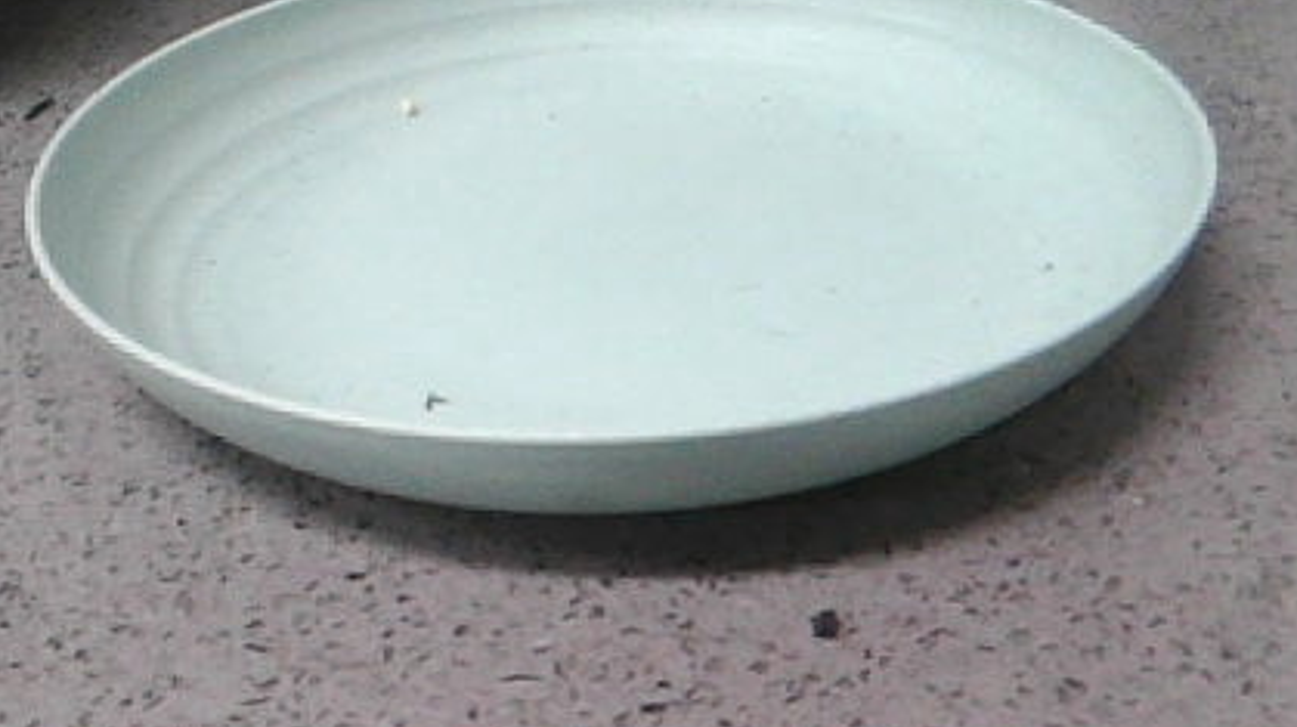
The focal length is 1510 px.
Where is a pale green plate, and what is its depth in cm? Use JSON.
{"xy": [620, 205], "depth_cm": 29.6}
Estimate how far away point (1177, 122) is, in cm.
26.1
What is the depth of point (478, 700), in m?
0.193
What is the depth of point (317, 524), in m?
0.223
